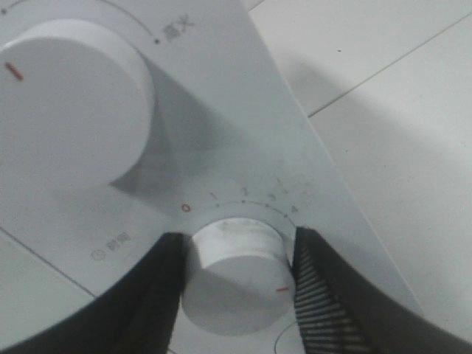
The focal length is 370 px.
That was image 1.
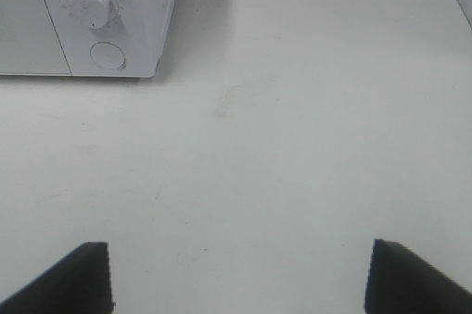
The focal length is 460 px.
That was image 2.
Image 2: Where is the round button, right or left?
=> left
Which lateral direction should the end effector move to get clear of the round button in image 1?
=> right
